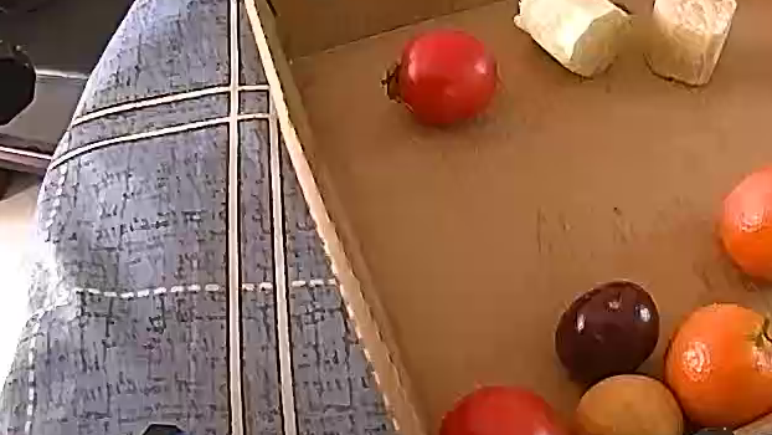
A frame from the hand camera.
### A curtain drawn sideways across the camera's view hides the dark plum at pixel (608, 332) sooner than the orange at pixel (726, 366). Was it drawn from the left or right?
left

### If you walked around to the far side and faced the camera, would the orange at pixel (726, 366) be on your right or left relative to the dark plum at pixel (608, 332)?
left

